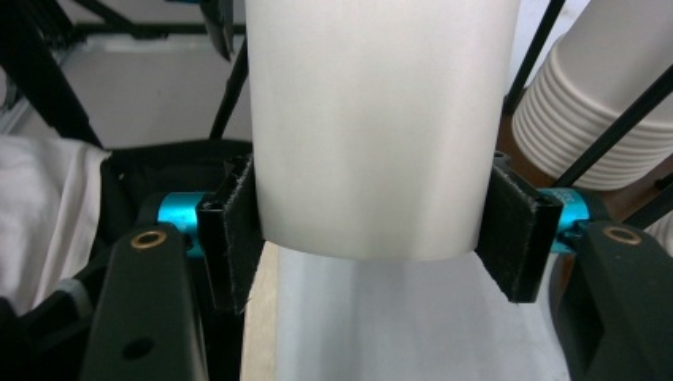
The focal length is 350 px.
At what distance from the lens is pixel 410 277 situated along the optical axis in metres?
0.171

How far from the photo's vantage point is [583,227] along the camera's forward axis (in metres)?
0.073

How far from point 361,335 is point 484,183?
10.0 centimetres

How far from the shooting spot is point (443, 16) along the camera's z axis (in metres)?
0.066

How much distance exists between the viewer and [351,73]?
2.67 inches

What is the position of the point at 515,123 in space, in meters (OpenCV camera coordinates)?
(0.107, -0.040, 0.206)

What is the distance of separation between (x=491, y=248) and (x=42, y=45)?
1.694ft

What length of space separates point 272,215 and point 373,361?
3.86 inches

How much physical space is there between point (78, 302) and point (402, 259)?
66 mm

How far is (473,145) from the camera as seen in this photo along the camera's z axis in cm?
7.8

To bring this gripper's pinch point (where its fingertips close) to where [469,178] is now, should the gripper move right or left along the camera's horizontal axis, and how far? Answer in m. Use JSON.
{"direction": "right", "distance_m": 0.022}

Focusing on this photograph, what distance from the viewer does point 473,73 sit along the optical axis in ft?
0.234

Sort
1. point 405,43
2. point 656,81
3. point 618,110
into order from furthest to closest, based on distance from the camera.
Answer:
point 618,110, point 656,81, point 405,43

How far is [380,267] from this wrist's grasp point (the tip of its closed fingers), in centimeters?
7.1

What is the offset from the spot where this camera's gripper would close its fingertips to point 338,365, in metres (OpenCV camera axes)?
(-0.008, 0.069, 0.036)

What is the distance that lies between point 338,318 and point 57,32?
1757 mm

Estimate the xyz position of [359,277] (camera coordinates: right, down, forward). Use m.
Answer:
(0.012, 0.043, 0.171)

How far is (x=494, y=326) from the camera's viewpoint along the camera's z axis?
0.157 m

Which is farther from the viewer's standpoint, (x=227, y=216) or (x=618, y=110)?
(x=618, y=110)

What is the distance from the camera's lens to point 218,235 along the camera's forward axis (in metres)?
0.075

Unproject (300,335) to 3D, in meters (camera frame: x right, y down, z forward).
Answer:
(-0.016, 0.066, 0.156)

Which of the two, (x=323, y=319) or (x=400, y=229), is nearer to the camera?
(x=400, y=229)

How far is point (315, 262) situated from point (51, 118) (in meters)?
0.485

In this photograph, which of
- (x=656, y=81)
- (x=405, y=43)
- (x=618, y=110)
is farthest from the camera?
(x=618, y=110)

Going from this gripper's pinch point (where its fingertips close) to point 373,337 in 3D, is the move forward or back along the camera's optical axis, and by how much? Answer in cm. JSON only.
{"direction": "forward", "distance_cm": 4.2}

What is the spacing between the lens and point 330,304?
16.4 cm
